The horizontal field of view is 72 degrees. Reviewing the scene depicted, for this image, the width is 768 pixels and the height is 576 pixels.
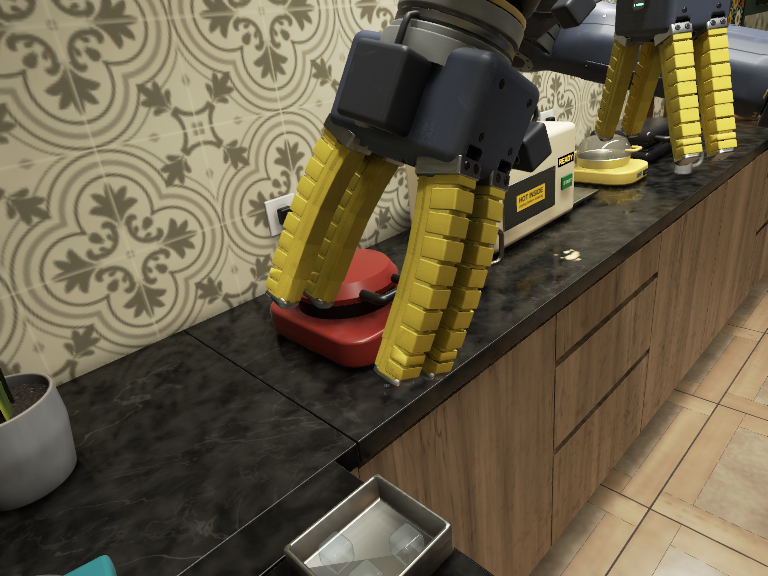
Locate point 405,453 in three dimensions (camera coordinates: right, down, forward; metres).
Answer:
(0.035, 0.271, 0.865)

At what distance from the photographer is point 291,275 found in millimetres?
306

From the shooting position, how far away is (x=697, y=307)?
193.4 cm

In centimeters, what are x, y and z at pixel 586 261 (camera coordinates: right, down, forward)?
(46.7, -6.1, 121.8)

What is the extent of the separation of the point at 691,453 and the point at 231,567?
175.7 centimetres

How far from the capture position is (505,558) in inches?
48.88

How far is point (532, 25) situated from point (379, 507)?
630mm

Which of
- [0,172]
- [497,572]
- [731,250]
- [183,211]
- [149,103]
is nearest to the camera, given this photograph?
[0,172]

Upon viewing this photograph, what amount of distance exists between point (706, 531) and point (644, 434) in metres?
0.42

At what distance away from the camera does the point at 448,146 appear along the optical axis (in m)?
0.23

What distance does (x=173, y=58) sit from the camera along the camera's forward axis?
100.4cm

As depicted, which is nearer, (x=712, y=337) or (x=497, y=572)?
(x=497, y=572)

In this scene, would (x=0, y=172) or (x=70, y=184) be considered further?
(x=70, y=184)

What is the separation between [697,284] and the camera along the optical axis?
1863 mm

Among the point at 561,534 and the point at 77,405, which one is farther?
the point at 561,534

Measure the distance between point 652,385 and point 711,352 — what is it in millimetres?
791

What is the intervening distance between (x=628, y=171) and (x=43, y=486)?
1694mm

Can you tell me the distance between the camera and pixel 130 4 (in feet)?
3.06

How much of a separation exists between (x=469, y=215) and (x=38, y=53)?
35.98 inches

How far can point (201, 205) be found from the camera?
1.11 meters

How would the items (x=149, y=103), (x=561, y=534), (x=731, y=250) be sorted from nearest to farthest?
1. (x=149, y=103)
2. (x=561, y=534)
3. (x=731, y=250)

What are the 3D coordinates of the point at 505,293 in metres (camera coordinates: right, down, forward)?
(0.257, 0.012, 1.120)

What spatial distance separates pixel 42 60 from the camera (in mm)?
864
